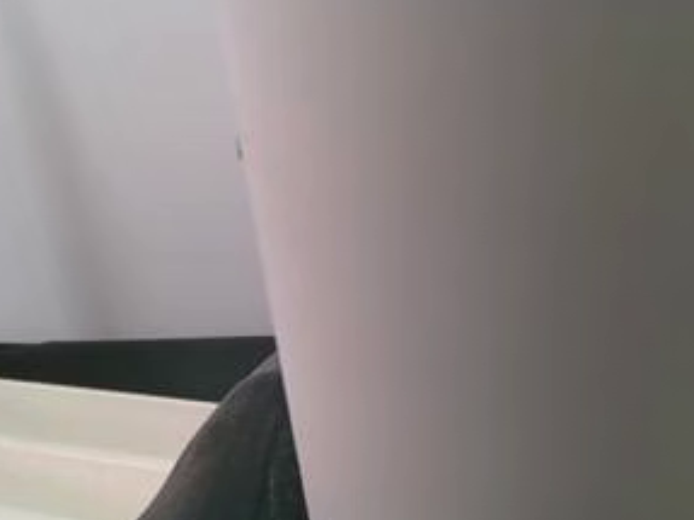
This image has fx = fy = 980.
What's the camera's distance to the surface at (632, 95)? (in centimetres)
~4.9 centimetres

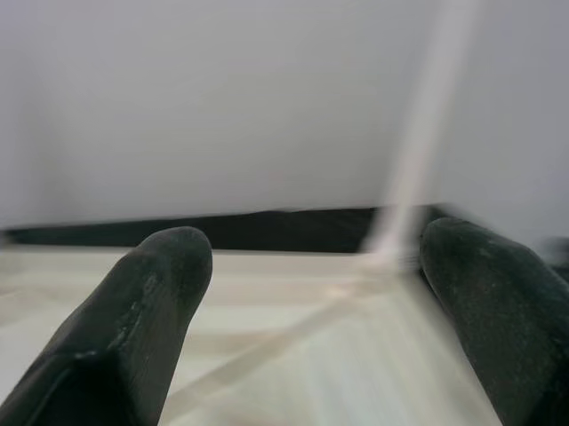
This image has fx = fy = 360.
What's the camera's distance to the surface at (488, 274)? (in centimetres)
~7.2 centimetres

